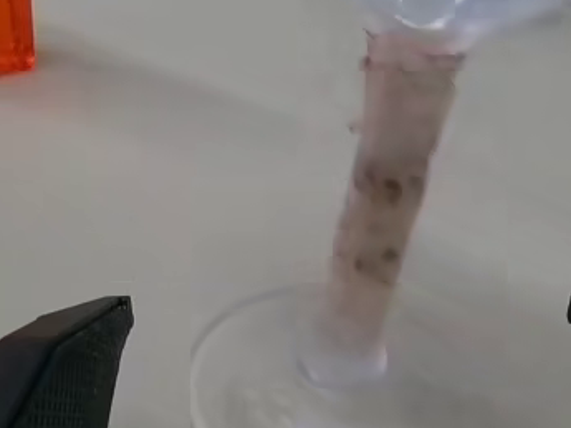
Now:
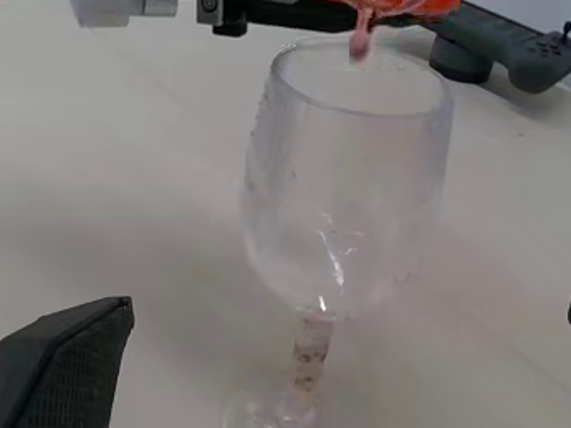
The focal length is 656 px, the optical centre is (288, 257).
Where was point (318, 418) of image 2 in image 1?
[373, 363]
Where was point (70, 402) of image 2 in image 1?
on the gripper
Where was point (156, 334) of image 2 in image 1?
[27, 256]
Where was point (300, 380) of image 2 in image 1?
[355, 254]
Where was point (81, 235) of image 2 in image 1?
out of view
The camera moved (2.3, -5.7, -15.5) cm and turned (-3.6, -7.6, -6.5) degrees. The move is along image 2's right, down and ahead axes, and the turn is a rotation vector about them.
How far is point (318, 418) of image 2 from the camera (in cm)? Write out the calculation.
In image 1: (373, 363)
Lens distortion: small
Without the rotation = (373, 363) rotated by (3.6, 7.6, 6.5) degrees = (452, 337)
Shift in x = 452 − 318 = 134 px
Pixels from centre = 452 − 288 = 164 px
Depth = (focal length × move right − pixels from centre × move ahead) ÷ shift = (656 × 2.3 − 164 × (-15.5)) ÷ 134 = (1508.8 − (-2542)) ÷ 134 = 4050.8 ÷ 134 = 30.2 cm
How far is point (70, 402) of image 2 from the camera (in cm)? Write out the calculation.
In image 1: it moves with the camera, so can't triangulate
Estimated depth ≈ 7.8 cm
